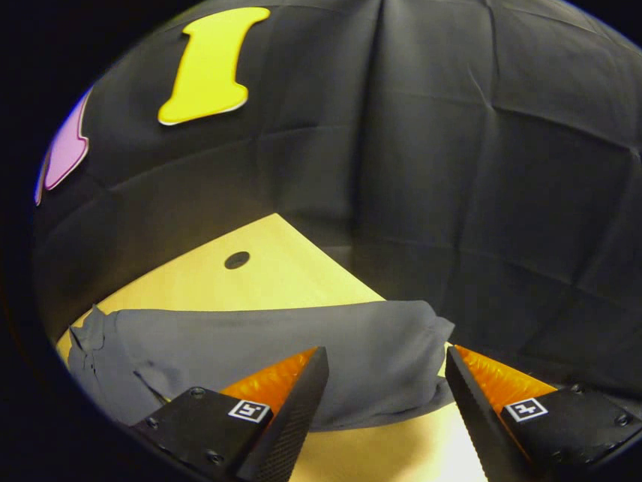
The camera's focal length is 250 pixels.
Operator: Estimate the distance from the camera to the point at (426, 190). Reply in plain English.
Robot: Roughly 0.468 m.
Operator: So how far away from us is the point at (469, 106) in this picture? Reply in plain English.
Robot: I'd estimate 0.361 m.
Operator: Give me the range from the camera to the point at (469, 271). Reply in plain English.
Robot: Maybe 0.471 m.
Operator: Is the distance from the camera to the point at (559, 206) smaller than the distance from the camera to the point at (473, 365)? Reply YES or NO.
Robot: NO.
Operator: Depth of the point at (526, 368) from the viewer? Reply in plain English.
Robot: That's 0.426 m.
